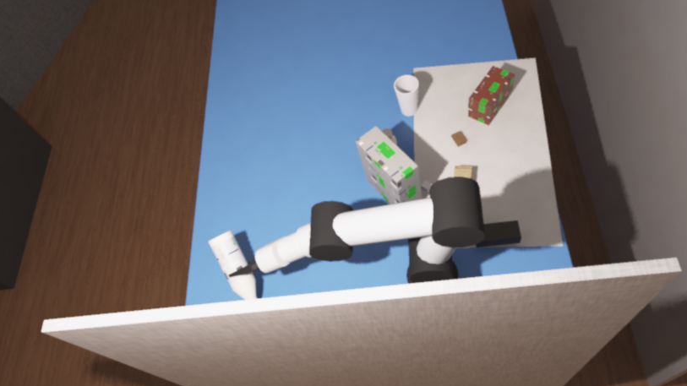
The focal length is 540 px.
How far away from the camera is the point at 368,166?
137.5 cm

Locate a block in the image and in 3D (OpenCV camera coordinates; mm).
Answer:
(500, 234), at (382, 101, 1311)

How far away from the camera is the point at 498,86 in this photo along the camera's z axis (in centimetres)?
146.3

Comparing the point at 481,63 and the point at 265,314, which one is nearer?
the point at 265,314

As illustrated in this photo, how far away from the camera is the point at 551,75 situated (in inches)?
93.87

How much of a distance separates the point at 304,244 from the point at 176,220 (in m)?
1.390

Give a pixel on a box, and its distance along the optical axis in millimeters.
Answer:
[490,95], 1455 millimeters

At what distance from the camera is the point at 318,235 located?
1114 millimetres

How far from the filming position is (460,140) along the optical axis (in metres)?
1.485

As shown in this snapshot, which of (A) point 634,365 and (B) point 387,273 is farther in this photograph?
(A) point 634,365

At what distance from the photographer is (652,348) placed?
5.473 feet

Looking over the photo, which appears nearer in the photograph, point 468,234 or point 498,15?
point 468,234

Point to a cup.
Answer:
[408, 99]

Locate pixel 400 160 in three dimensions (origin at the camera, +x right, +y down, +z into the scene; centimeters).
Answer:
(13.5, -7.6, 127.1)

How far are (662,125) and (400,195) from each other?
72.9cm

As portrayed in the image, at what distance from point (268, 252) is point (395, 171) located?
35.0 centimetres

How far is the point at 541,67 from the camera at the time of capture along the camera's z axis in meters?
2.416

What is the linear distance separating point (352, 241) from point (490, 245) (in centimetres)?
41.5

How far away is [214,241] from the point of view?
127.7 centimetres

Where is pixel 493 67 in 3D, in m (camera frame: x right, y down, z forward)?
(0.416, -0.346, 1.496)
